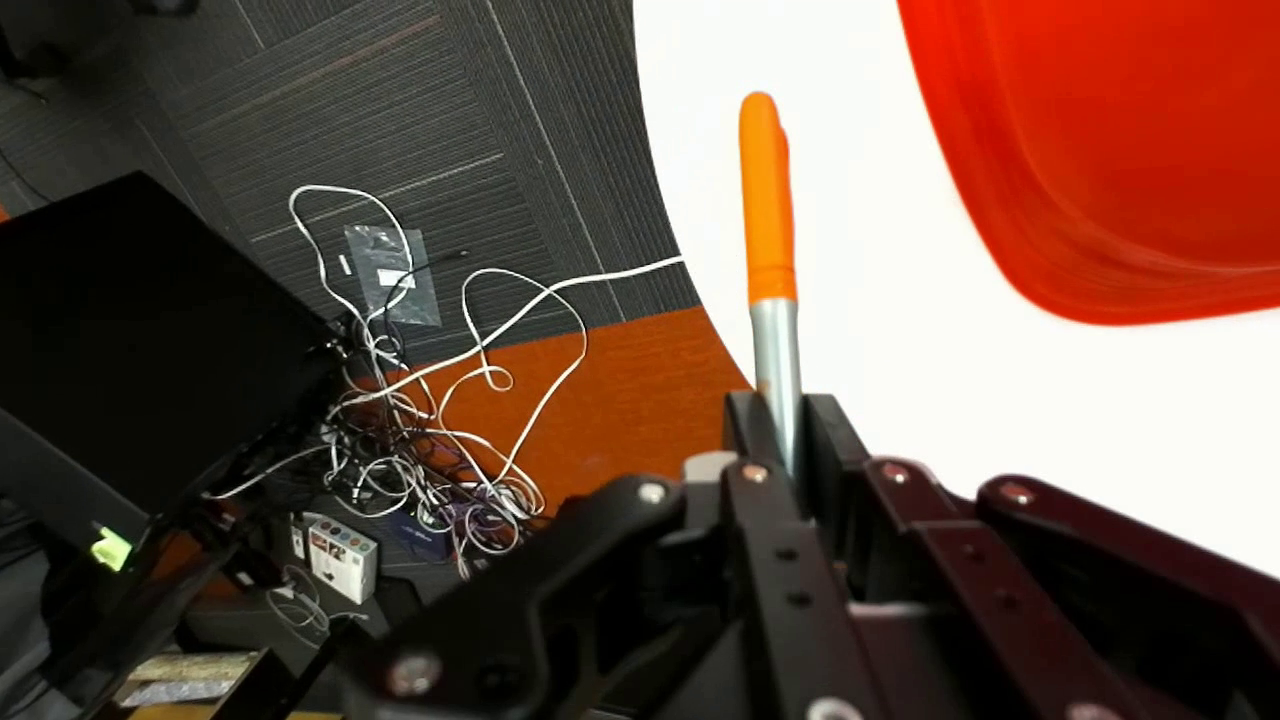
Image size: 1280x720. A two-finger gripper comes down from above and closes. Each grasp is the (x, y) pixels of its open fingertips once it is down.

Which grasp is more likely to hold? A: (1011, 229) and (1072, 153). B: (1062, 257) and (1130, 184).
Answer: B

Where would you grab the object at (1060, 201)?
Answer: [[1080, 264], [1141, 200]]

